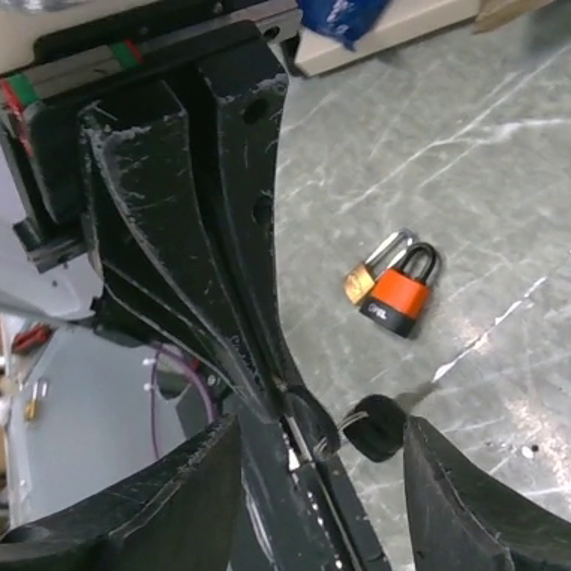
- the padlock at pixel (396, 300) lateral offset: right by 44 millimeters
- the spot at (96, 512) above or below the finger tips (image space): below
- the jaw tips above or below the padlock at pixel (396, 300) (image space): below
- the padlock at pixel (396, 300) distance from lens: 446 millimeters
